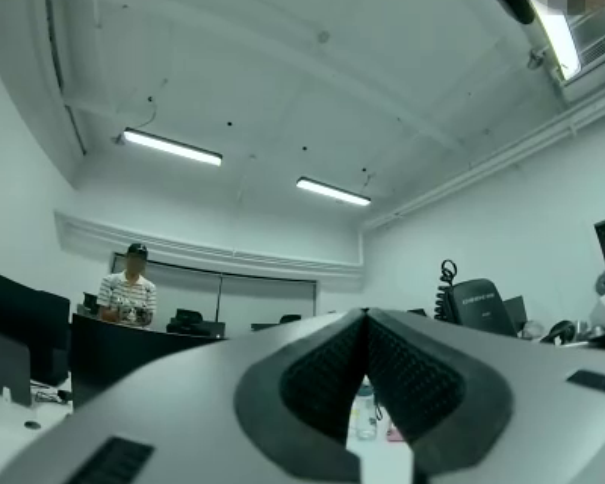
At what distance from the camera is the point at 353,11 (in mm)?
1341

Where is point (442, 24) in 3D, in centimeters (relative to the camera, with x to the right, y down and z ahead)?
(119.1, -199.2, 123.8)

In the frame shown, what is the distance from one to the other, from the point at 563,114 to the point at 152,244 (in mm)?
5876

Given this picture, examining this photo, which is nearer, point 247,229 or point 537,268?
point 537,268

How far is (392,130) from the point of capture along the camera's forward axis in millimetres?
2684

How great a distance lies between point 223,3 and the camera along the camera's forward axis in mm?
1387

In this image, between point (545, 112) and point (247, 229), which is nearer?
point (545, 112)

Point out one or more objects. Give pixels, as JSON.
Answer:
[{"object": "striped shirt", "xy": [127, 289]}]

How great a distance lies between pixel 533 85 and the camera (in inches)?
56.42

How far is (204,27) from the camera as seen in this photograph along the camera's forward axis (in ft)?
5.360

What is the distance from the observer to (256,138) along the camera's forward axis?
10.090ft

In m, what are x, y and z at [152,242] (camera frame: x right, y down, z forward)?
(-2.342, 0.083, 3.458)

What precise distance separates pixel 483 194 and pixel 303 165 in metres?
2.892

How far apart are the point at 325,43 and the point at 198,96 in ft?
5.495

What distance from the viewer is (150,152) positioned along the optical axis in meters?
3.419

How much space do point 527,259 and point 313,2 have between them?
378.2 cm

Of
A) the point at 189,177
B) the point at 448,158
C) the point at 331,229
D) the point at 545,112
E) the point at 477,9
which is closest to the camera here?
the point at 477,9

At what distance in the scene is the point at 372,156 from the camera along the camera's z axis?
3.238m
